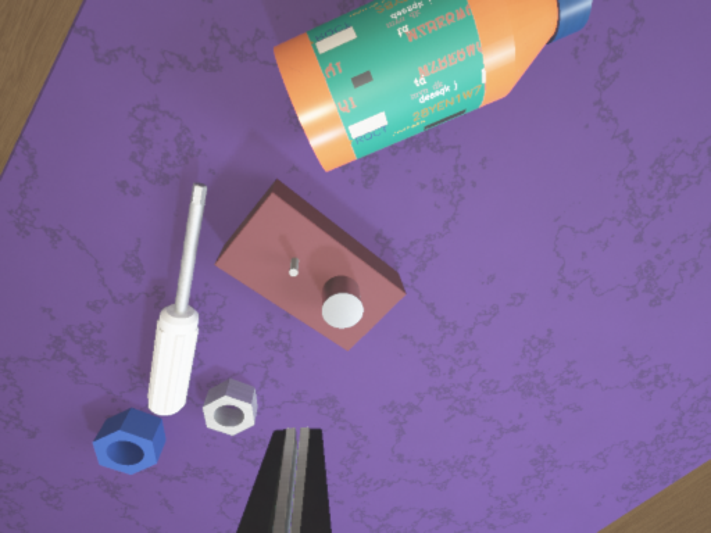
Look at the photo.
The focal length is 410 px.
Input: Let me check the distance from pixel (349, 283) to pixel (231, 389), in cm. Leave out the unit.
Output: 12
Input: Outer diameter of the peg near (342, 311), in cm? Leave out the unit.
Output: 2
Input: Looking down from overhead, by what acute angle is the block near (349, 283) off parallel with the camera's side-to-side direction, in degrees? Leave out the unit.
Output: 41
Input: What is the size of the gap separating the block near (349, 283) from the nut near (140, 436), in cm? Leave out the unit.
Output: 14
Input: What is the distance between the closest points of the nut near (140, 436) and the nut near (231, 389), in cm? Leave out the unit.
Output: 4
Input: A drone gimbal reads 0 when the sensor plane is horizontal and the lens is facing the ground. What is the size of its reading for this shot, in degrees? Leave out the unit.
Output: 27
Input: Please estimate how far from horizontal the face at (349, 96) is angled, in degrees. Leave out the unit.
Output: 1
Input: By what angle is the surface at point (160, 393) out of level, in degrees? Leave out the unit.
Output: 9
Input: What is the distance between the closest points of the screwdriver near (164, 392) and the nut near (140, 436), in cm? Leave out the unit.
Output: 2
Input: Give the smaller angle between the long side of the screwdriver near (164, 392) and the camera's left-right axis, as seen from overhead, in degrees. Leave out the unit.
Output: 72
